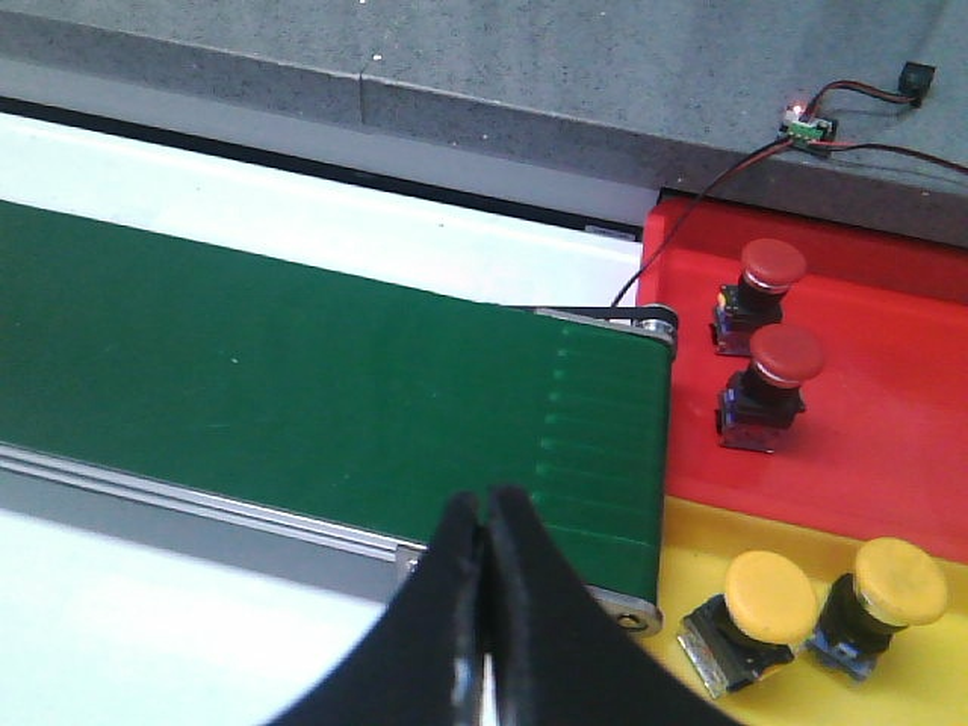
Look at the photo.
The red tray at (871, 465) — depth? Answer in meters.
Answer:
Around 0.442 meters.
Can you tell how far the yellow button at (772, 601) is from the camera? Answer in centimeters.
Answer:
I'd say 30.3 centimeters.
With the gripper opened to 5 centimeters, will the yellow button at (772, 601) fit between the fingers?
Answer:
yep
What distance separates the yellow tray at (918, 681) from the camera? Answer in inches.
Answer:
About 14.3 inches from the camera.
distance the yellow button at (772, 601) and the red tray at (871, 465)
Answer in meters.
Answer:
~0.182 meters
